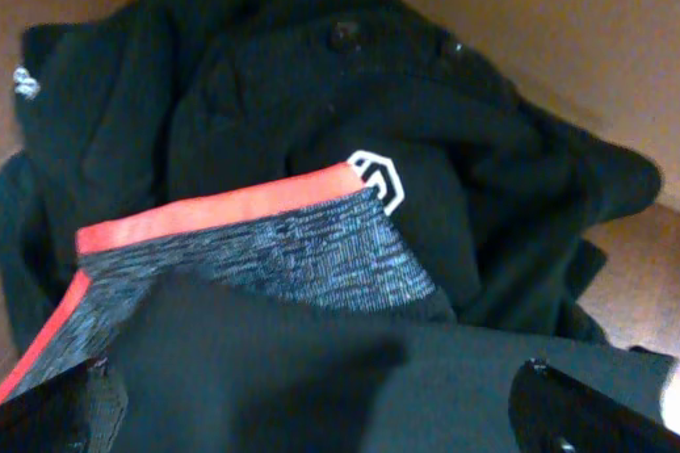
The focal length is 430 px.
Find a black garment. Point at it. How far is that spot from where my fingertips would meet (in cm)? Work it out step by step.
Where the fingertips would meet: at (314, 382), depth ≈ 9.5 cm
Black garment: at (218, 91), depth ≈ 14.0 cm
Ahead = object depth - fingertip depth = 14.0 - 9.5 = 4.5 cm
Right of the fingertips ≈ -3.2 cm
Down from the fingertips ≈ -7.9 cm
Distance = √(ahead² + right² + down²) = √(4.5² + (-3.2)² + (-7.9)²) = 9.6 cm
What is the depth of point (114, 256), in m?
0.14
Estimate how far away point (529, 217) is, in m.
0.15
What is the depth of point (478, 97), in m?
0.14
